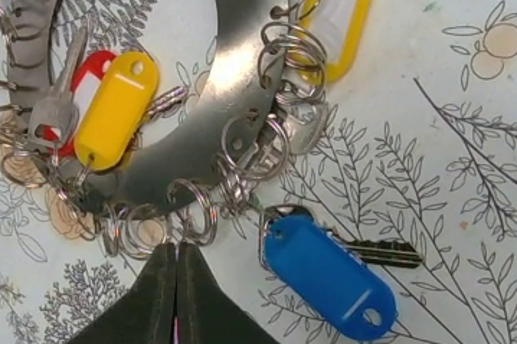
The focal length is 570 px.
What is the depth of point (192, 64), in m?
0.212
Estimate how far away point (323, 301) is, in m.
0.181
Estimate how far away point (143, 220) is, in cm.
22.5
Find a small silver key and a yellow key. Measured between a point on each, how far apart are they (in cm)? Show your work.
Small silver key: at (54, 117), depth ≈ 23.8 cm
Yellow key: at (130, 84), depth ≈ 21.9 cm
Difference in the image plane ≈ 3.5 cm
Depth difference = 23.8 - 21.9 = 1.9 cm
Total distance = √(difference in the image plane² + depth difference²) = √(3.5² + 1.9²) = 4.0 cm
